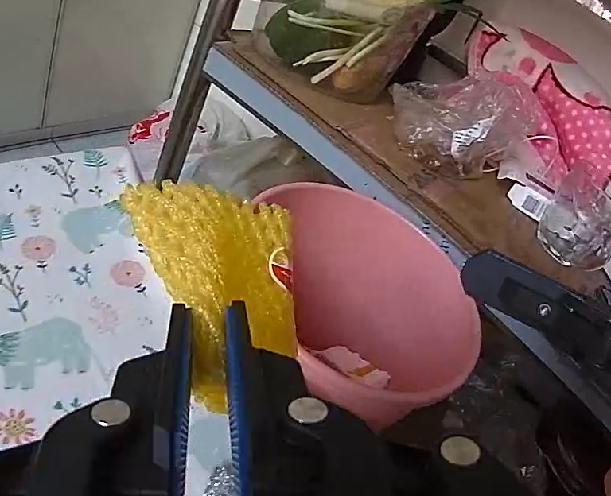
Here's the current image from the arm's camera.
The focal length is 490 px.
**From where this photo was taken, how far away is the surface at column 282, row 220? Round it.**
That's 7 in.

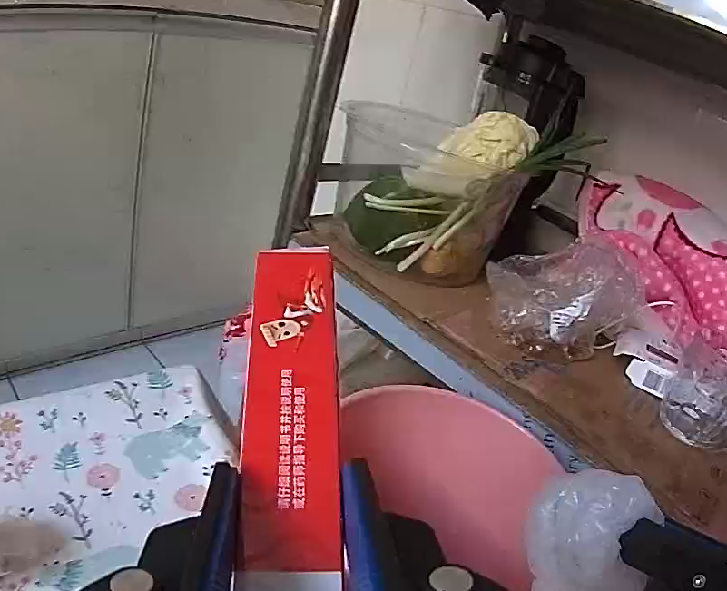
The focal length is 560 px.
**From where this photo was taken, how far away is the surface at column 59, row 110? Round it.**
That's 31 in.

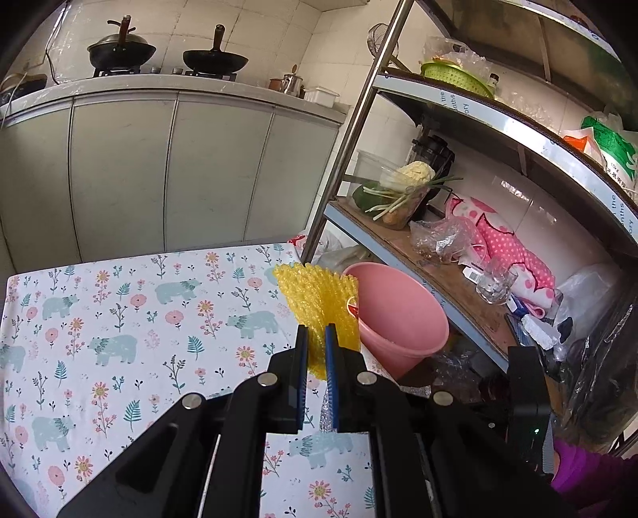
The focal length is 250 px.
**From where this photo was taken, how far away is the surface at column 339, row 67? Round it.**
That's 38 in.

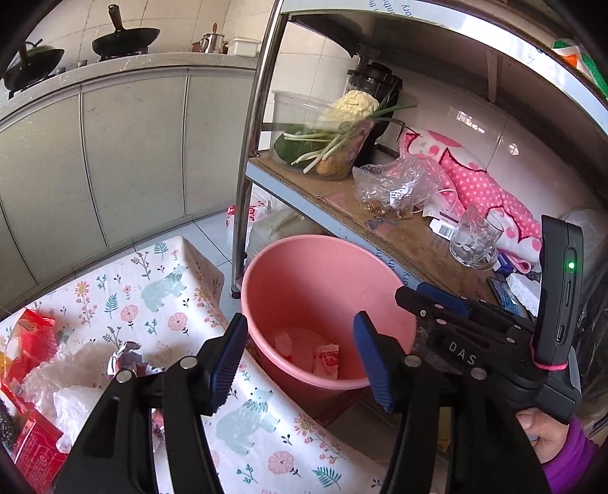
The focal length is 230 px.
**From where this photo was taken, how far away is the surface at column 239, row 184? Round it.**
That's 21 in.

